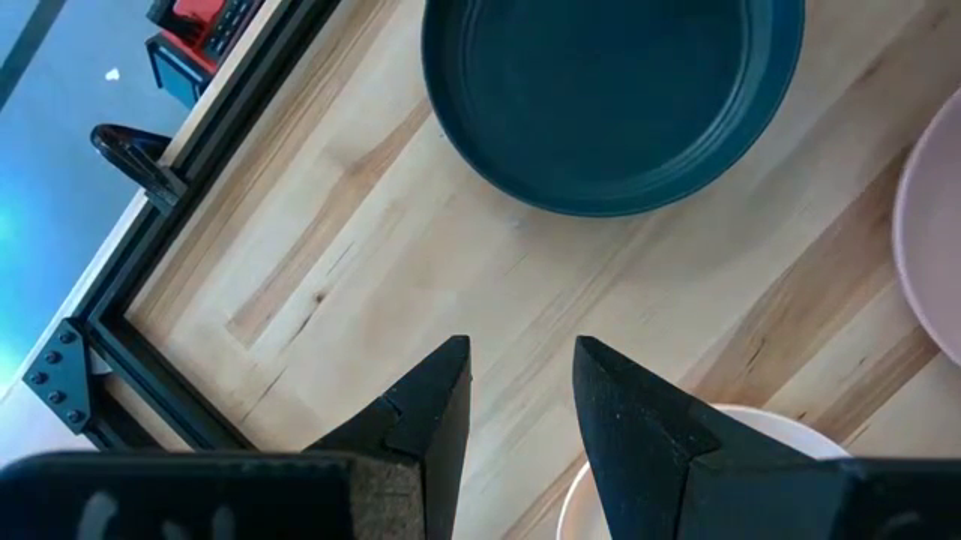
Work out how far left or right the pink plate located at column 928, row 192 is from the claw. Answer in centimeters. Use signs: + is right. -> +23.1
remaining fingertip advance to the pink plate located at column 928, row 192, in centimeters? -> 16.5
